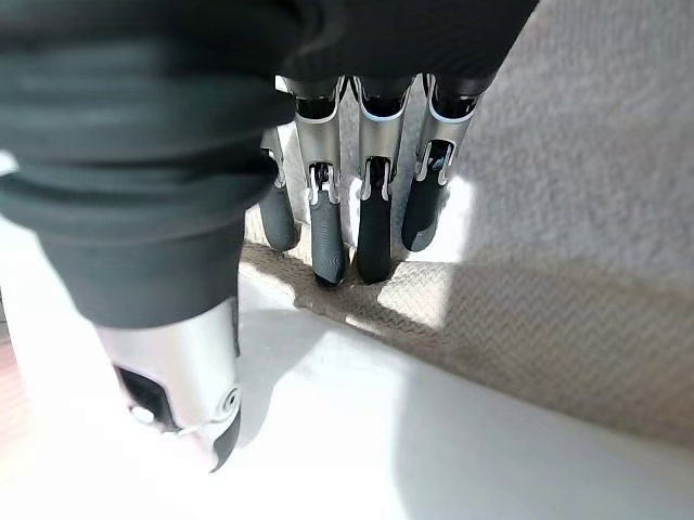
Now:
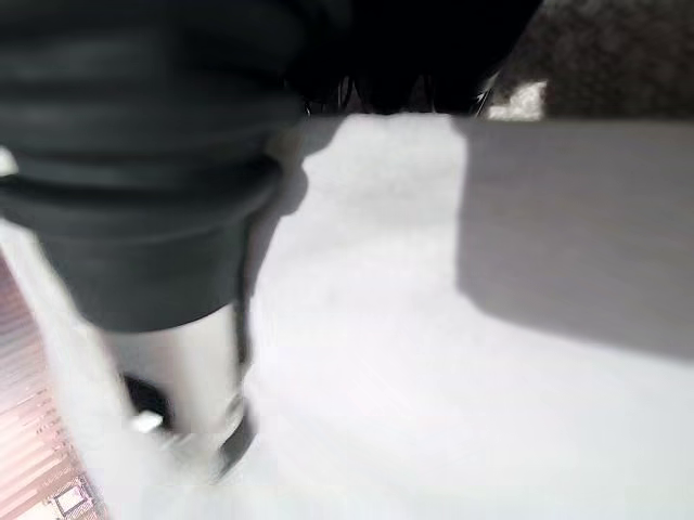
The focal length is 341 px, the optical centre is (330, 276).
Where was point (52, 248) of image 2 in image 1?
on the gripper
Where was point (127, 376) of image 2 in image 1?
on the gripper
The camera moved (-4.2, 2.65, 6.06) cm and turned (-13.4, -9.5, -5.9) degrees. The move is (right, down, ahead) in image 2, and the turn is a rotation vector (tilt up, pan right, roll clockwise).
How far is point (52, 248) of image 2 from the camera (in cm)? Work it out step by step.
Match in image 1: it moves with the camera, so can't triangulate
Estimated depth ~ 6.8 cm
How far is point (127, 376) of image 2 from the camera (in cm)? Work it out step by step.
Match in image 1: it moves with the camera, so can't triangulate
Estimated depth ~ 9.3 cm
